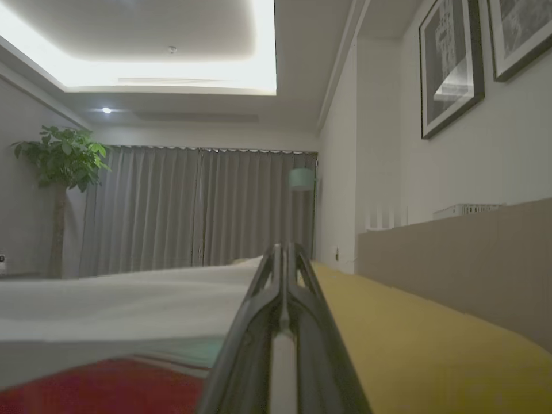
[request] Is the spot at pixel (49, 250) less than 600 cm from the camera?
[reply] yes
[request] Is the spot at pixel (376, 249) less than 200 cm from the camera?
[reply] yes
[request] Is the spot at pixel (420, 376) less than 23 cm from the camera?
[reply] no
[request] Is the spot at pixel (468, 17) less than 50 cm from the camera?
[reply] no
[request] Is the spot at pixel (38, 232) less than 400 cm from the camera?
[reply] yes
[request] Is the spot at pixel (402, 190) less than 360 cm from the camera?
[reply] yes
